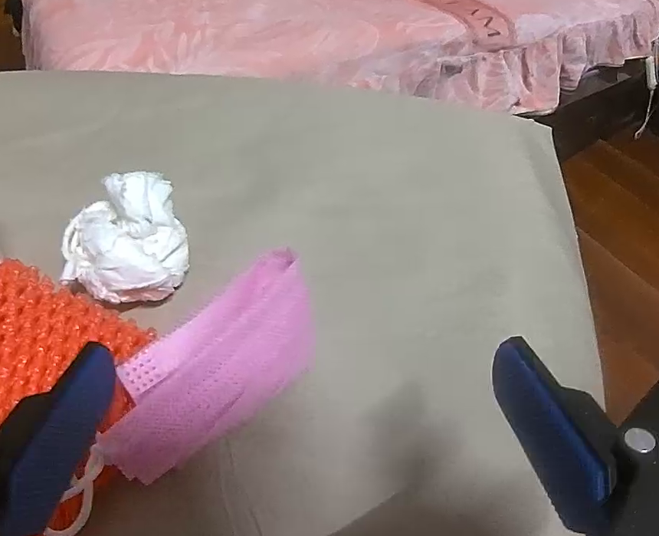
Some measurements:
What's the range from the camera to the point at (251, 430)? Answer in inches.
Approx. 6.1 inches.
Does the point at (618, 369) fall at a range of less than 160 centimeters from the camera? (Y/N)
Y.
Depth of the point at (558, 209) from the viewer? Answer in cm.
Approx. 25.7 centimeters.
